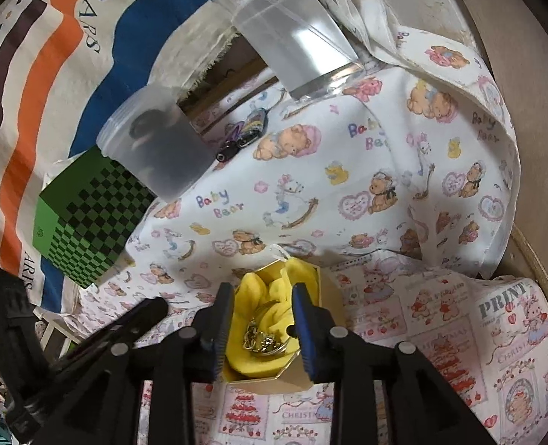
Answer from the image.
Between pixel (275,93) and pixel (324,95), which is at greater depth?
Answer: Looks like pixel (275,93).
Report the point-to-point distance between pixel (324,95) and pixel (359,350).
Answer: Around 16.0 cm, point to point.
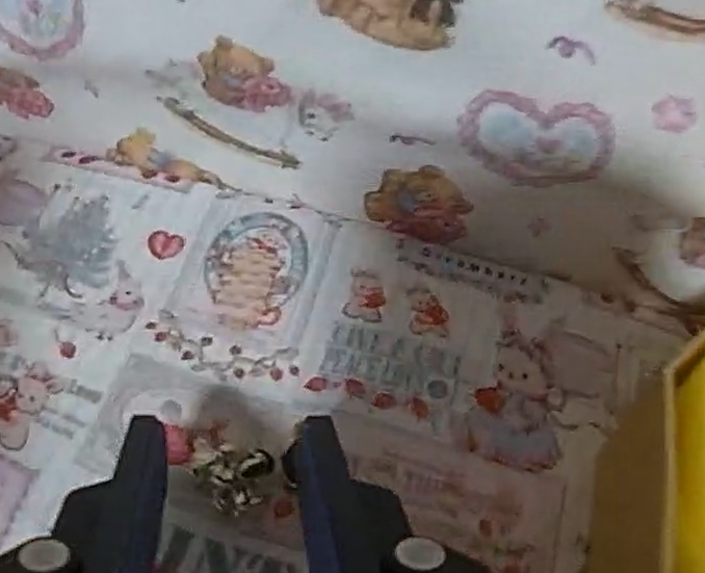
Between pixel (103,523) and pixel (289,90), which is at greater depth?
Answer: Looks like pixel (289,90).
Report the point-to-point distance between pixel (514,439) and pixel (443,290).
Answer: Around 4.5 cm, point to point.
